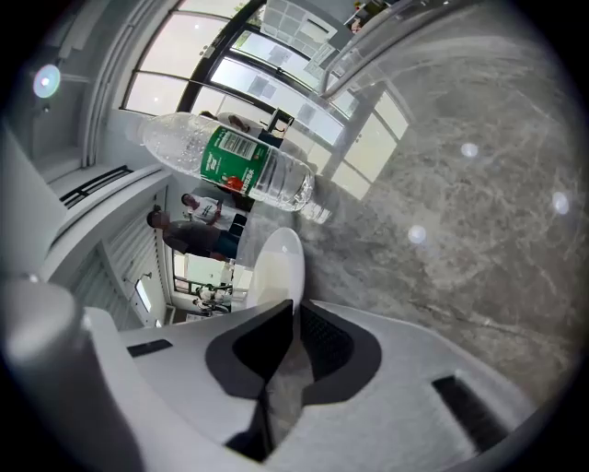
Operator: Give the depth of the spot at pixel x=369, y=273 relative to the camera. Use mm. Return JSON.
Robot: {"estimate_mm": 83}
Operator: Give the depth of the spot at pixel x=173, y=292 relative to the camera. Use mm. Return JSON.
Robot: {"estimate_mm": 4490}
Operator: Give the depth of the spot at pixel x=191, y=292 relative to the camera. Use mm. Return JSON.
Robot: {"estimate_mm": 4838}
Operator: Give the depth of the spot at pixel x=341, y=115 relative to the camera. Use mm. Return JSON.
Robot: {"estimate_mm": 160}
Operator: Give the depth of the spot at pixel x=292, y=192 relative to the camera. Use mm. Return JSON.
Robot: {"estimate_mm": 153}
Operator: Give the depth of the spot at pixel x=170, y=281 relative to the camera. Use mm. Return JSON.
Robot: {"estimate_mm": 4136}
